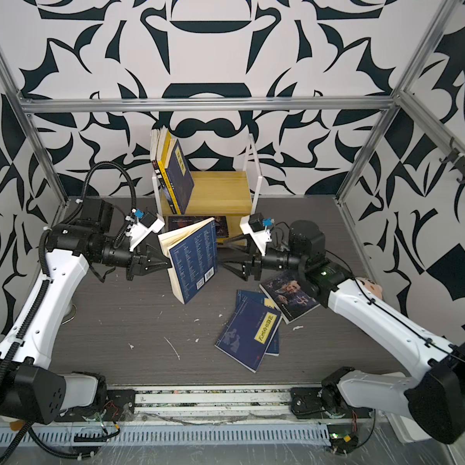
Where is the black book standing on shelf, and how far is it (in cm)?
(156, 167), 76.4 cm
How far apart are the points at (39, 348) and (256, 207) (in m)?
0.668
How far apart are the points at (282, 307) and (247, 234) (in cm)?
39.3
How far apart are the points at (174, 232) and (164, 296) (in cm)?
38.2
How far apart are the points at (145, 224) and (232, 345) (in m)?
0.464
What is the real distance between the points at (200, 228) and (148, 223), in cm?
11.5
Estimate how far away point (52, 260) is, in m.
0.489
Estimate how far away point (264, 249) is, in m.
0.660
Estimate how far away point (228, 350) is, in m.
0.833
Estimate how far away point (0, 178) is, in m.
0.887
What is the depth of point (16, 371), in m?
0.386
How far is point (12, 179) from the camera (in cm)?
94.1
